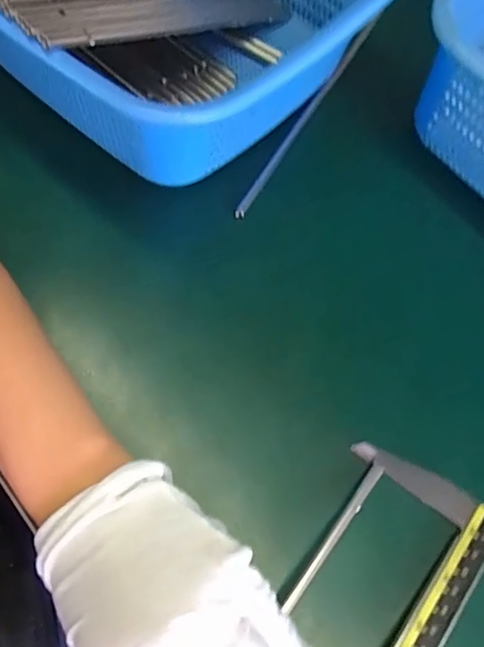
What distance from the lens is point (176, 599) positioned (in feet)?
0.559

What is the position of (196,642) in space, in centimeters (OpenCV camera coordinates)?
(-1.6, 10.6, 16.6)

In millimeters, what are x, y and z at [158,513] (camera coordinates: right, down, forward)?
(-34, 75, 197)

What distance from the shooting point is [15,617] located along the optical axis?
0.291 meters

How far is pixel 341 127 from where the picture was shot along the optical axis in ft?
1.229

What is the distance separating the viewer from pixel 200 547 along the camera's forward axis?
0.622 ft

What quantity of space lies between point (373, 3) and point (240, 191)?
4.25 inches

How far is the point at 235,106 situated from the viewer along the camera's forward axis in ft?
0.847

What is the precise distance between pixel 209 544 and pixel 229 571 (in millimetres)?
12

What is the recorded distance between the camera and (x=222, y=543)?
196 mm

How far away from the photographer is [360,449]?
0.272 m

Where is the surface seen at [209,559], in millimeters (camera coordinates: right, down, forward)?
(-13, 87, 187)

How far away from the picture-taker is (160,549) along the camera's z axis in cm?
18.5

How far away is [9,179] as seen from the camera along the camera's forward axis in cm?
32.5

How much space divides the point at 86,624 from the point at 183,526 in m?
0.049

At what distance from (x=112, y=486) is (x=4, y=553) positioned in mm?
210

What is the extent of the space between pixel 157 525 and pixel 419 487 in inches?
5.38
